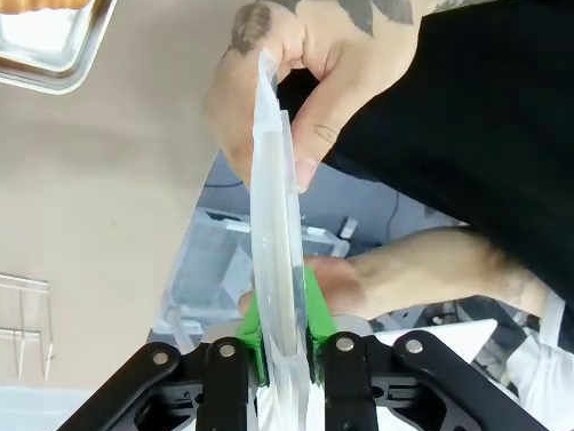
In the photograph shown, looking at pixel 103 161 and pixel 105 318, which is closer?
pixel 103 161

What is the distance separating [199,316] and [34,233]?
4.656ft

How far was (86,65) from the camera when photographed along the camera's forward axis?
1.132 ft

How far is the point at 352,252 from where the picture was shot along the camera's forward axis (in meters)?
2.048

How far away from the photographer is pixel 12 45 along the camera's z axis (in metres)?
0.315

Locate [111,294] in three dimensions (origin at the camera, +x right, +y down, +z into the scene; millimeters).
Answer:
(-232, 105, 511)

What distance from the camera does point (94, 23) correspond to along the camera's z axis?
349 millimetres

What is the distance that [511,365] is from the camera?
244.4 centimetres

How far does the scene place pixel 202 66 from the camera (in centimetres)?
43.3

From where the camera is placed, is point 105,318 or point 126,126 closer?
point 126,126

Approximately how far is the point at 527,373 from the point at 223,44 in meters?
2.829

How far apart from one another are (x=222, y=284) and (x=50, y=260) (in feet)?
4.414

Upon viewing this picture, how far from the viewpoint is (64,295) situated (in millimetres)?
473

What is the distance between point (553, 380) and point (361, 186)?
1833 mm

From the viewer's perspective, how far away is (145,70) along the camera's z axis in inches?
15.85

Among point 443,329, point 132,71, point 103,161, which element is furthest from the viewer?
point 443,329

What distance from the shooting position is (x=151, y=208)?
1.591 ft

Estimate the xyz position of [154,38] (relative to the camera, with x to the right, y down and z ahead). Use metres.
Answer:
(-0.138, -0.183, 0.390)

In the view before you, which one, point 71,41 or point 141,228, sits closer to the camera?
point 71,41

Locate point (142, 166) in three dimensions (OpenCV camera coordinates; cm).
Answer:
(-16.5, -5.5, 45.4)

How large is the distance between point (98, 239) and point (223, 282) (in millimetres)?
1330

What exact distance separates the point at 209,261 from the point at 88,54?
1372mm

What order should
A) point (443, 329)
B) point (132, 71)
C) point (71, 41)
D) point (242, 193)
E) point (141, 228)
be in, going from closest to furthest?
1. point (71, 41)
2. point (132, 71)
3. point (141, 228)
4. point (443, 329)
5. point (242, 193)
